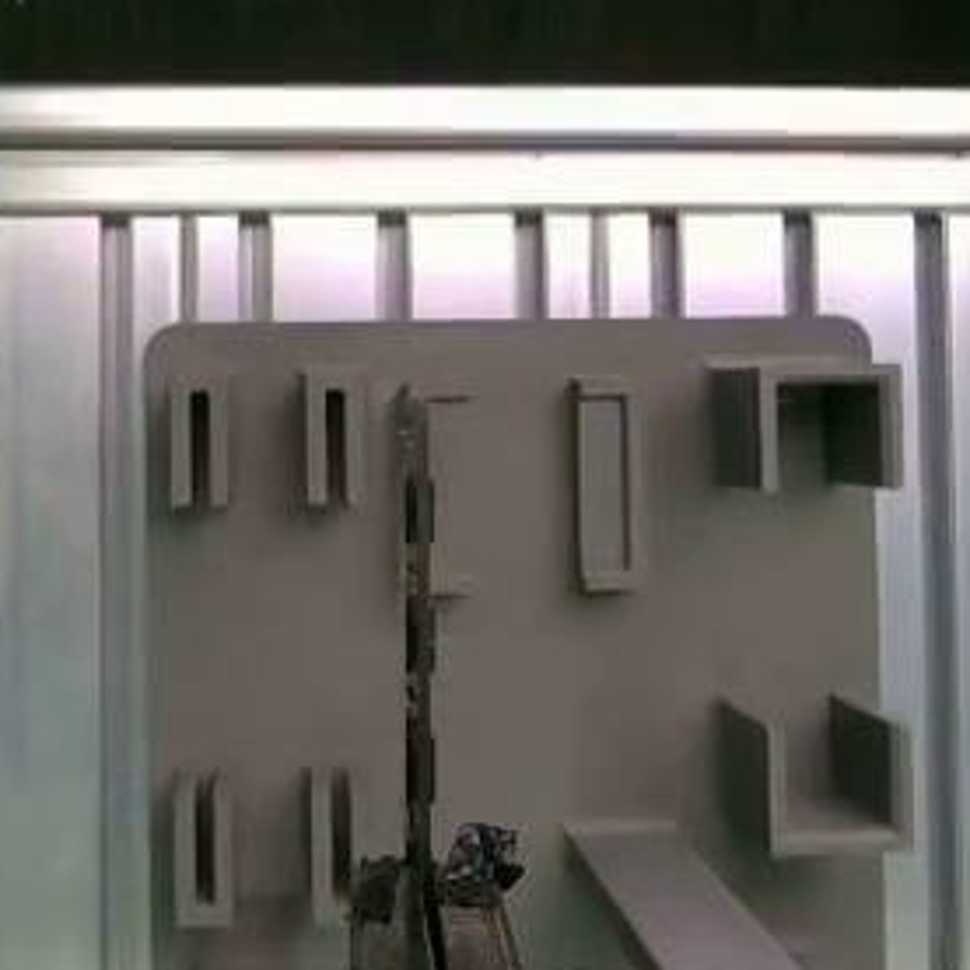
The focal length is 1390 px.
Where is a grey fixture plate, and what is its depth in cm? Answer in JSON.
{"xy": [656, 555], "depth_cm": 39.1}
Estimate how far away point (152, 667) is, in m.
0.39
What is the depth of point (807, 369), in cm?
35.9
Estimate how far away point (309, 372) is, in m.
0.38
